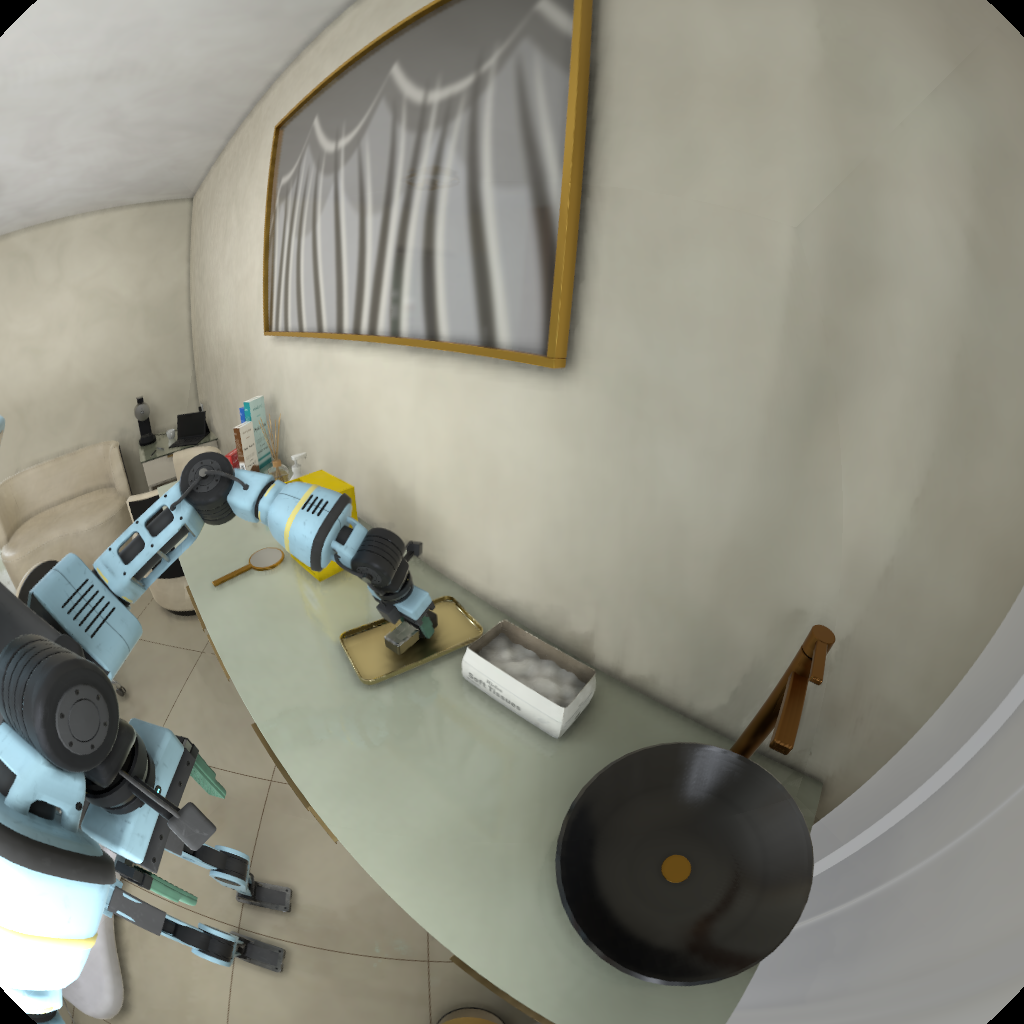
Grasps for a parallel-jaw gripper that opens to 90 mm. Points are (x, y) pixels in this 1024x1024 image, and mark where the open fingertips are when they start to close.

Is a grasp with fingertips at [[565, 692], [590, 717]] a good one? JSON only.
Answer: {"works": false, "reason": "off_balance"}

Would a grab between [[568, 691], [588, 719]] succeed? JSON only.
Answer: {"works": false, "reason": "off_balance"}

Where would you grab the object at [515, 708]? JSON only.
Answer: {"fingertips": [[558, 701], [596, 708]]}

